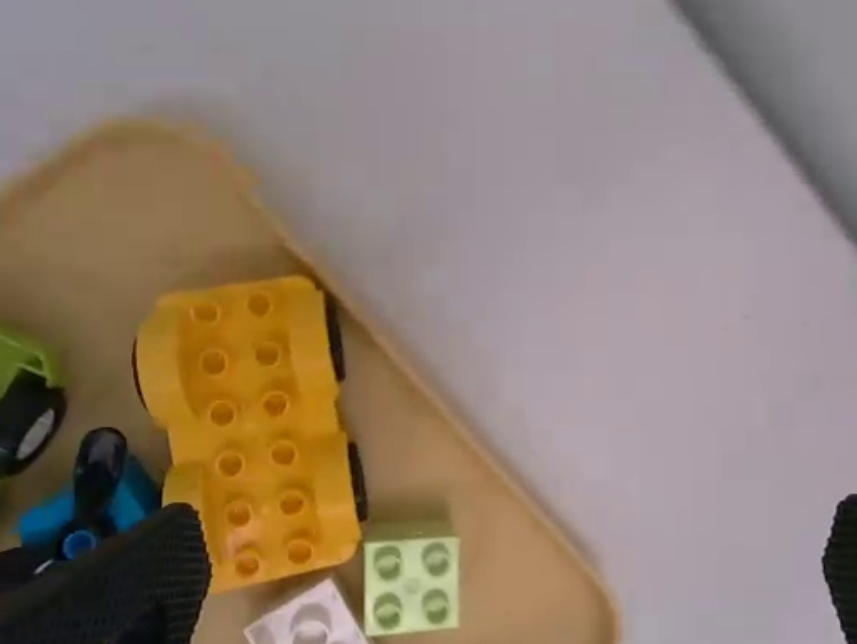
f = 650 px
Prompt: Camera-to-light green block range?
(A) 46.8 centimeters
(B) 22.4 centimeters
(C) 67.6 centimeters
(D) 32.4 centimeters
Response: B

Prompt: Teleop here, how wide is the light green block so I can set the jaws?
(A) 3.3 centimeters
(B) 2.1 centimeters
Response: A

